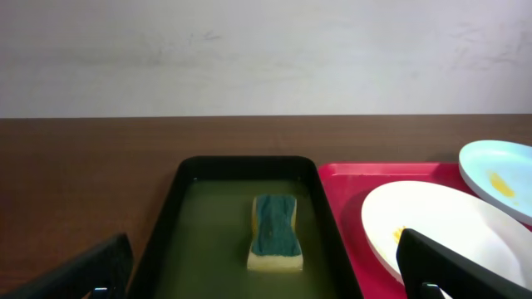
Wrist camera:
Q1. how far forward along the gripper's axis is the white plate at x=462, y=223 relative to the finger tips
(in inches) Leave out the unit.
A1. 7.5

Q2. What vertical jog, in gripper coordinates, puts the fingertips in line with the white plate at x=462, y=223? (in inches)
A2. down 6.2

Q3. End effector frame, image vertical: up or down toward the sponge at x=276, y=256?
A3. down

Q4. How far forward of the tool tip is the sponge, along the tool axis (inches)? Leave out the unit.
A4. 4.7

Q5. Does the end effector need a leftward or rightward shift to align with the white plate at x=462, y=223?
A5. right

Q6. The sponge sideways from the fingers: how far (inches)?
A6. right 0.4

